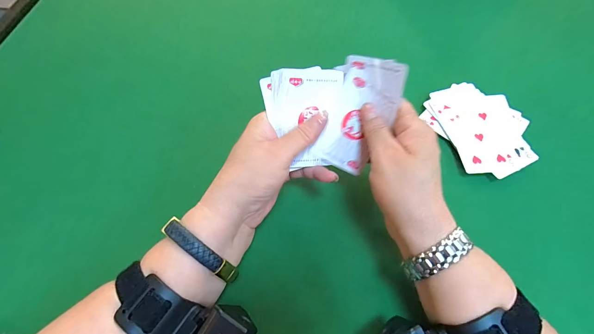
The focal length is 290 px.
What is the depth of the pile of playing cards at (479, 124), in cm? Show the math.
Edges: (447, 88), (518, 170)
Physical span ≈ 12.7 cm
Apparent span = √((518 − 447)² + (170 − 88)²) = 108 px
Depth = focal length × physical span / apparent span = 290 × 12.7 / 108 = 34.1 cm
